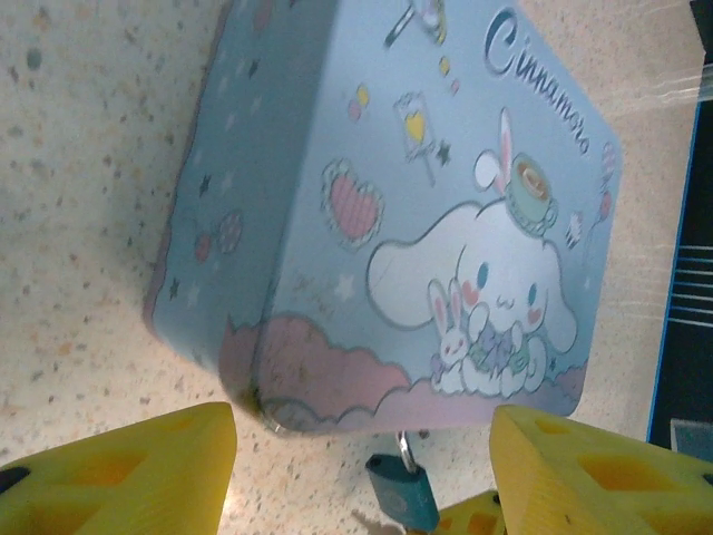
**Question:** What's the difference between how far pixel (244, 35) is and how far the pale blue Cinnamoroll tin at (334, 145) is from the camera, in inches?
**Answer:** by 1.4 in

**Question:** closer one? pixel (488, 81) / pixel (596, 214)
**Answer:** Pixel (488, 81), by the look of it.

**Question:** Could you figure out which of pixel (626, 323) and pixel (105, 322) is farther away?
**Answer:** It would be pixel (626, 323).

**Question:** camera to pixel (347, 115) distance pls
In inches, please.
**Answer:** Pixel (347, 115) sits about 3.6 in away.

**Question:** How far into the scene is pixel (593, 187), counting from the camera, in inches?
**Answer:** Maybe 7.1 in.

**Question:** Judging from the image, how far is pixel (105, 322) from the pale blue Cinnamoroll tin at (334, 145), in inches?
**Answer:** I get 3.6 in.

